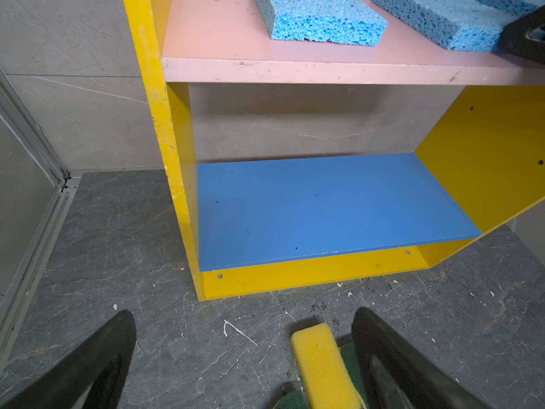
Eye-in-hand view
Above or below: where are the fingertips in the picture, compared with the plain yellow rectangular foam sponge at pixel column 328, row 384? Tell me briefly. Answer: The fingertips appear above the plain yellow rectangular foam sponge at pixel column 328, row 384 in the picture.
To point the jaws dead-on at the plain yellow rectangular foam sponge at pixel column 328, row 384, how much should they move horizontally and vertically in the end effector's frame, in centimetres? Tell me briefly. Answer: Go 13.1 centimeters right and 31.6 centimeters down.
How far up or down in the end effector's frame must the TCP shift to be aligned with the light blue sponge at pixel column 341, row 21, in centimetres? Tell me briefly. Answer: It's 11.4 centimeters up in the gripper's frame.
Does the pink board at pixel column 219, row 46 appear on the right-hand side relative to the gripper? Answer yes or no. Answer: No.
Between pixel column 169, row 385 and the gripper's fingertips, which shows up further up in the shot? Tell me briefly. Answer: In the shot, the gripper's fingertips appear further up.
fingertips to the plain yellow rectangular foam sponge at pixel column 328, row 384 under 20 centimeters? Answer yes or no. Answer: No.
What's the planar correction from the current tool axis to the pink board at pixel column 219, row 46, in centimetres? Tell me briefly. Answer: It's 1.3 centimeters left and 10.0 centimeters up.
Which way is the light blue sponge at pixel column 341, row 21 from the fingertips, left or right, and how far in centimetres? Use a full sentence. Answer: In the left-right direction, the light blue sponge at pixel column 341, row 21 is displaced from the claw by 6.3 centimeters right.
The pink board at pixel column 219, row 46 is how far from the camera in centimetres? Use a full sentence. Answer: In this image, the depth of the pink board at pixel column 219, row 46 is roughly 13.4 centimeters.
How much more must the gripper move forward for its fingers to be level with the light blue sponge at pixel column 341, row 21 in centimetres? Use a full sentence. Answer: Counting only the direction the gripper points, the light blue sponge at pixel column 341, row 21 is ahead of the jaw tips by 11.2 centimeters.
